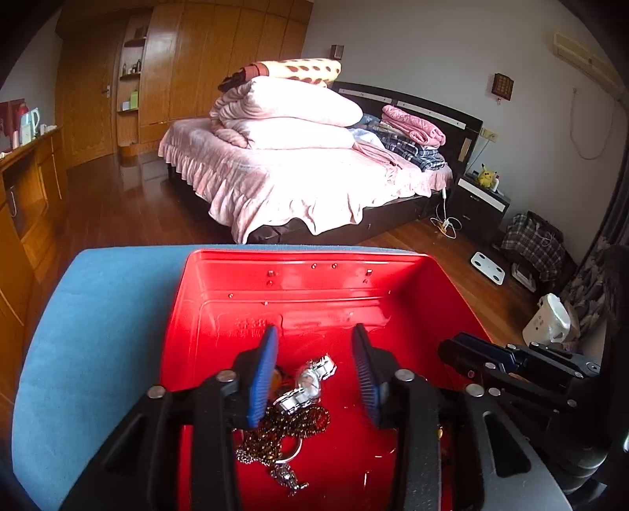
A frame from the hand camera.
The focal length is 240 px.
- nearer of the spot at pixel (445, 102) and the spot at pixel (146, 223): The spot at pixel (146, 223).
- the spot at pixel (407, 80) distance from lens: 1.9 m.
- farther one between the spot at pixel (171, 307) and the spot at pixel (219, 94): The spot at pixel (219, 94).
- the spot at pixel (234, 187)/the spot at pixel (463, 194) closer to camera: The spot at pixel (234, 187).
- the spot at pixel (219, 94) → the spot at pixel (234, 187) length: 2.7 m.
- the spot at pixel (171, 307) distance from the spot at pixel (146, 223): 1.3 m.
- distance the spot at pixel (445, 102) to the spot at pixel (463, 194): 1.0 m.
